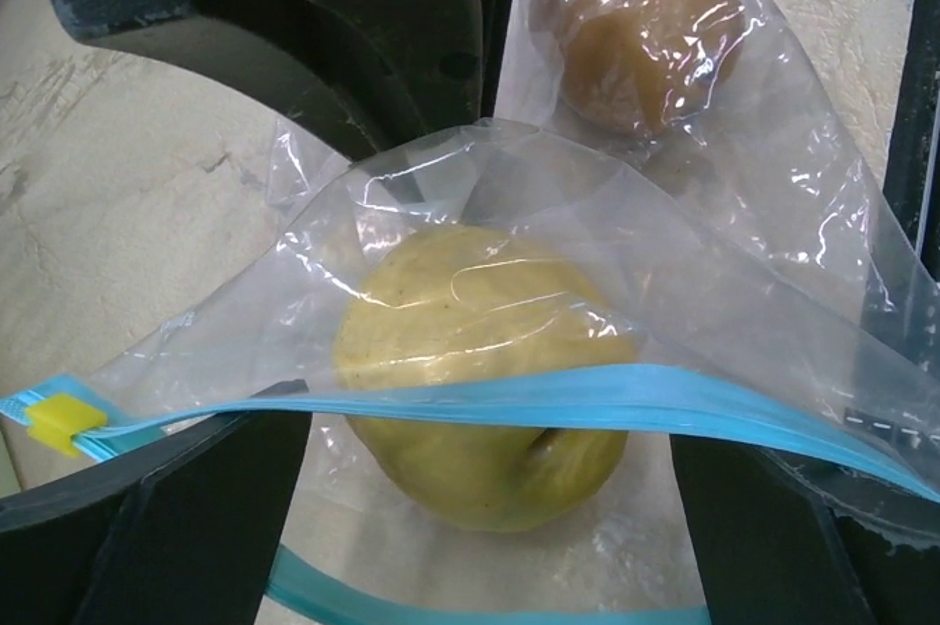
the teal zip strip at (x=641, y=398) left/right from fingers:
right 2.8 centimeters
